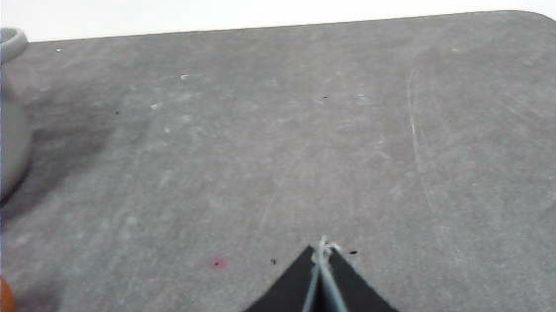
Laterally, the pot at <11, 132> lies away from the gripper tips by 9.5 in to the left.
The pot at <11, 132> is at a depth of 13.6 in.
